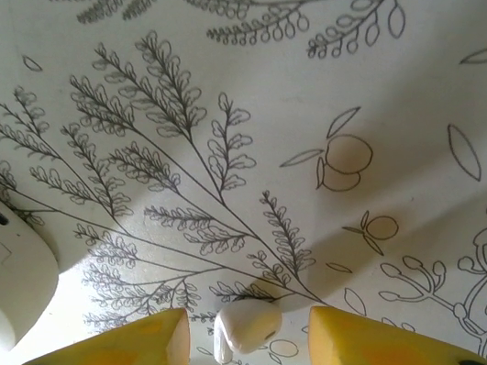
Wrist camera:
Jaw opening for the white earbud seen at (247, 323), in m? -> I'd estimate 0.014 meters.
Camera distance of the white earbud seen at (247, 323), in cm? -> That's 9.7 centimeters.
